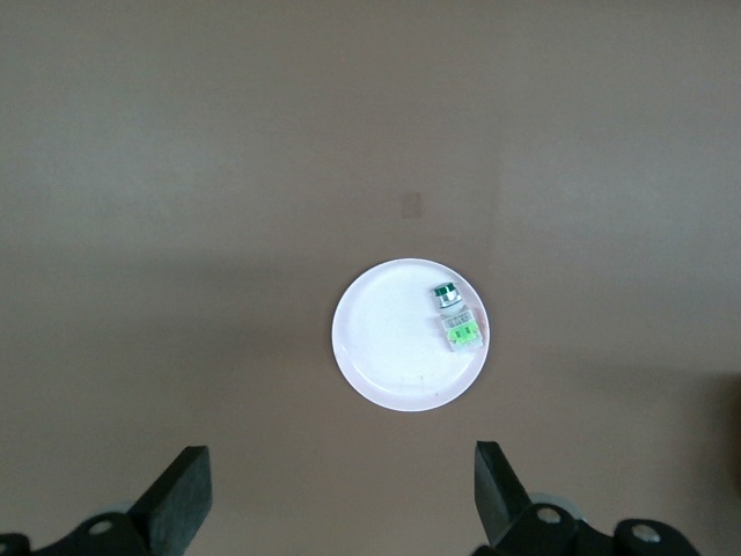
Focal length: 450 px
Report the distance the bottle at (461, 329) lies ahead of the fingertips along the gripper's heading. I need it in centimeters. Around 34.5 cm to go.
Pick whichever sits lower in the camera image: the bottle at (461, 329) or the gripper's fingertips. The gripper's fingertips are lower in the camera image.
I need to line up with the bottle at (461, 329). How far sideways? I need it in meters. About 0.108 m right.
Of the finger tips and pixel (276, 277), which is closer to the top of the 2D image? Pixel (276, 277) is nearer the top of the 2D image than the finger tips.
